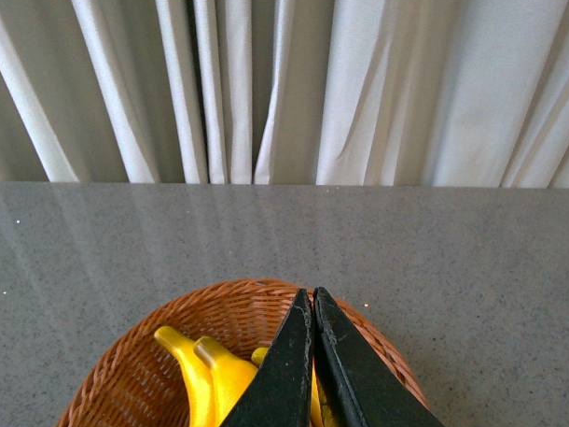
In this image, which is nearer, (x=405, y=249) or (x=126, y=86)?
(x=405, y=249)

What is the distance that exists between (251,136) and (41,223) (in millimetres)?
329

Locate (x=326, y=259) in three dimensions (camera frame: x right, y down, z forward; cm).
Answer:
(5.3, 5.7, 46.3)

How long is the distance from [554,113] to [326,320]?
56.9 cm

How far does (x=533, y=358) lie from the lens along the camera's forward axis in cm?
34.6

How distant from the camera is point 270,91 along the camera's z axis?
1.737ft

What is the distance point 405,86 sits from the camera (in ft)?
1.636

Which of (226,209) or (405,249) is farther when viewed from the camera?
(226,209)

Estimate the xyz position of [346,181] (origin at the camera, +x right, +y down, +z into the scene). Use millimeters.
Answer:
(100, -51, 601)

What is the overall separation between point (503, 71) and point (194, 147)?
0.439 meters

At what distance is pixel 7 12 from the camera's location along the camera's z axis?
0.472m

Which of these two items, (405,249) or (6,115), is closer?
(405,249)

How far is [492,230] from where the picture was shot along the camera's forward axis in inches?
20.03

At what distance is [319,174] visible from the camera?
23.60 inches

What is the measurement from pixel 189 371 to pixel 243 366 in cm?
4.6

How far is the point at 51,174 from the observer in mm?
619

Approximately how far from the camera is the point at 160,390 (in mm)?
303

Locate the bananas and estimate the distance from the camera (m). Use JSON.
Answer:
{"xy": [202, 380], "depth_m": 0.260}
